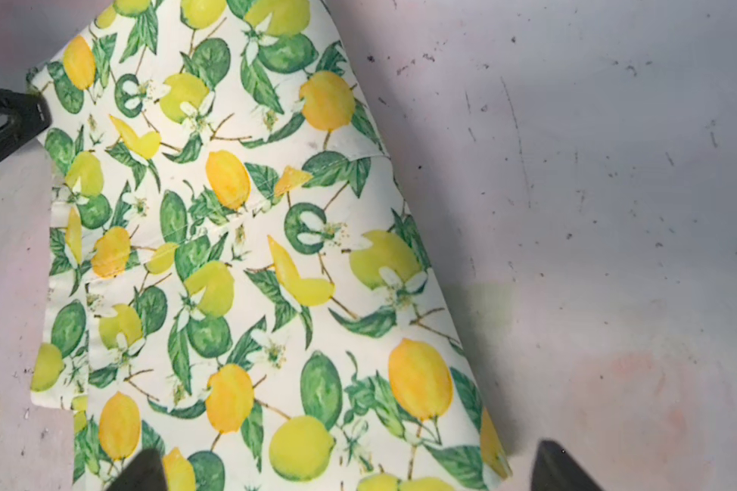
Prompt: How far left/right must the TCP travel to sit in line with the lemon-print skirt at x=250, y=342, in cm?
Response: The lateral move that lines the hand up with the lemon-print skirt at x=250, y=342 is 3.3 cm to the left.

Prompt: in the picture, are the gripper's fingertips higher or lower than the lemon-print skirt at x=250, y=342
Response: In the picture, the gripper's fingertips appear lower than the lemon-print skirt at x=250, y=342.

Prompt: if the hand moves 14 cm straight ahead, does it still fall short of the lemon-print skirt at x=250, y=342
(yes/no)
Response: no

